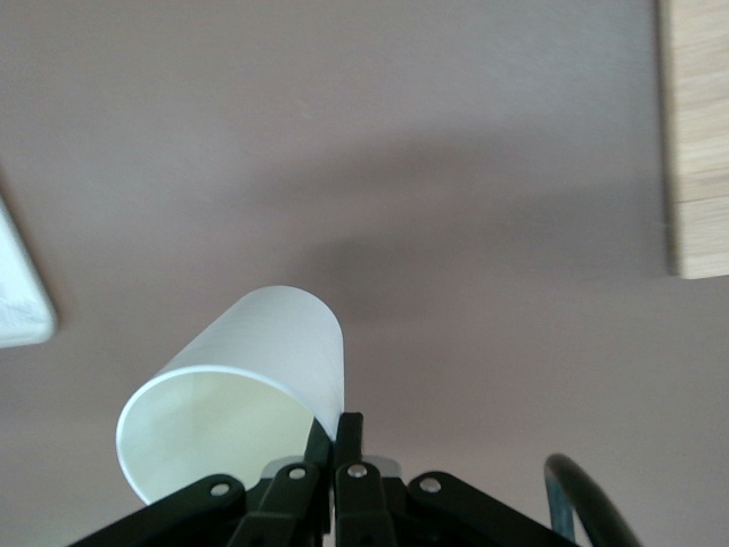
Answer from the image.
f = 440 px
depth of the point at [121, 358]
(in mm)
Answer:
That's 465 mm.
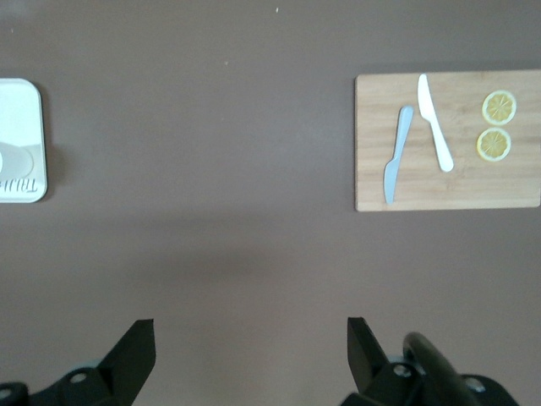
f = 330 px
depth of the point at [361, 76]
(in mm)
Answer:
That's 572 mm.
